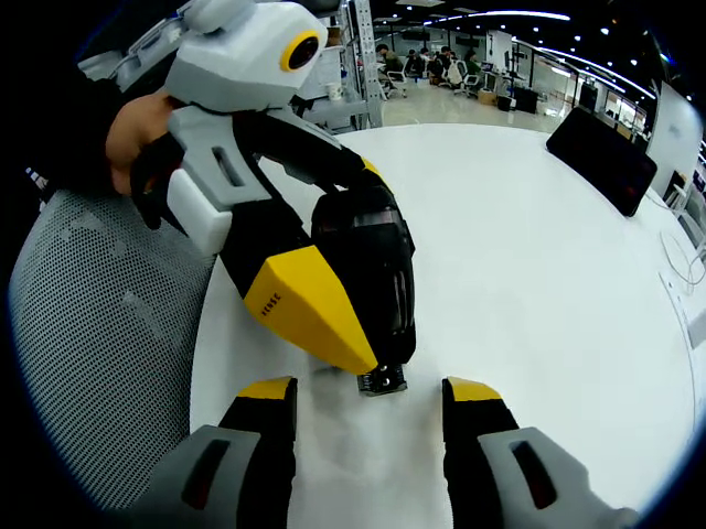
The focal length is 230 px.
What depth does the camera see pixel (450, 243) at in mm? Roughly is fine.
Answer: 194
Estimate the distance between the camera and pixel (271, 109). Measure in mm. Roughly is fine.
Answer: 116
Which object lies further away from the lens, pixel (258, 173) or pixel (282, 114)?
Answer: pixel (282, 114)
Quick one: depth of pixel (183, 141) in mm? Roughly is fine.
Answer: 56
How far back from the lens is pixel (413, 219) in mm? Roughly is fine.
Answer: 217
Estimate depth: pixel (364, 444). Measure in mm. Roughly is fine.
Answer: 109
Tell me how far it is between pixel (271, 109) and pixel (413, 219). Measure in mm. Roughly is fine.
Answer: 156
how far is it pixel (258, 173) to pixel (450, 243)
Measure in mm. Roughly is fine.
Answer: 165
